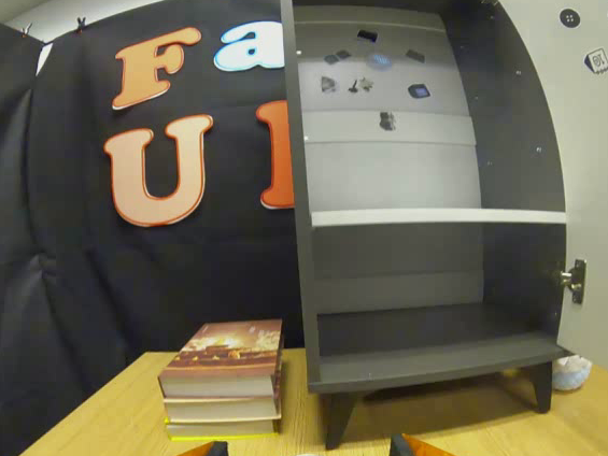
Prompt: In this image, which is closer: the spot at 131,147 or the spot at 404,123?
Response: spot at 404,123

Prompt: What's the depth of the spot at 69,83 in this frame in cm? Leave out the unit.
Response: 86.5

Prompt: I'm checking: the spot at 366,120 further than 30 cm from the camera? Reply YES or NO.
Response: YES

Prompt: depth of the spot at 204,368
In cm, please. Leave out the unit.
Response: 43.1

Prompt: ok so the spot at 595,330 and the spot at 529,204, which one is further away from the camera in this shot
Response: spot at 529,204

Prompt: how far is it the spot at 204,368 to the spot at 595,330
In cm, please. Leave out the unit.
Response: 52.7

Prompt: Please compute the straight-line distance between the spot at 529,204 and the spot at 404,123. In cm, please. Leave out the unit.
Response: 31.8

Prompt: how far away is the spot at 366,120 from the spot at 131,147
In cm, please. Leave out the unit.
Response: 62.7

